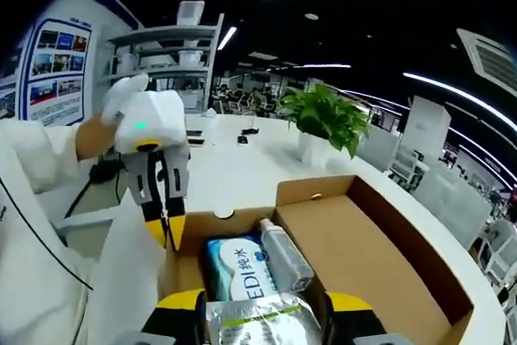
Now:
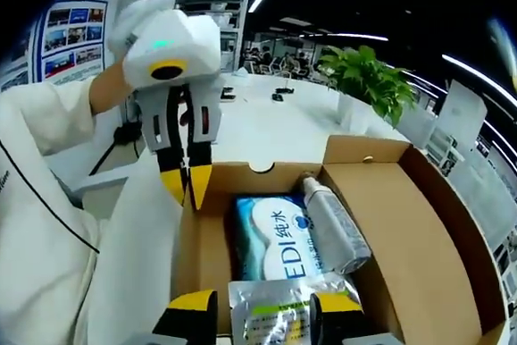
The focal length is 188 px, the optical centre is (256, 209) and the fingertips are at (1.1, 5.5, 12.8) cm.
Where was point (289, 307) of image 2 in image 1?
[252, 319]
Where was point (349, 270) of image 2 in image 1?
[299, 289]
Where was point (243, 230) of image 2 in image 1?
[213, 265]
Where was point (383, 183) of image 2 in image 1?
[330, 215]
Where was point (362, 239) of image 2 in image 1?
[306, 264]
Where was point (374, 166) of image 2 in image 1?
[323, 201]
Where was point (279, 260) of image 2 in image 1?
[243, 286]
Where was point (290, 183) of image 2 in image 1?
[249, 225]
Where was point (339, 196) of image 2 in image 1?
[288, 232]
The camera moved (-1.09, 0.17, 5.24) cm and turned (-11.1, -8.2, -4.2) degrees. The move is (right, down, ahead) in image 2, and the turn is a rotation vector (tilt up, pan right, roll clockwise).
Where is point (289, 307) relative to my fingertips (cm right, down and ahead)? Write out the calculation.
Match in image 1: (252, 319)
Lens distortion: too large to triangulate
Estimated depth ≈ 12.6 cm
Right of the camera ≈ 2.5 cm
Down from the camera ≈ 7.4 cm
Offset = (right, down, depth) − fingertips = (2.5, 7.4, 12.6) − (1.1, 5.5, 12.8) = (1.4, 1.9, -0.2) cm
Would closing now pinch that exact spot? no
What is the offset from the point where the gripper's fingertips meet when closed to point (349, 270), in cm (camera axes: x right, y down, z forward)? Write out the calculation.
Match in image 1: (299, 289)
Lens distortion: too large to triangulate
Estimated depth ≈ 14.2 cm
Right of the camera ≈ 8.1 cm
Down from the camera ≈ 5.3 cm
Offset = (right, down, depth) − fingertips = (8.1, 5.3, 14.2) − (1.1, 5.5, 12.8) = (7.0, -0.2, 1.4) cm
Would closing now pinch that exact spot? no
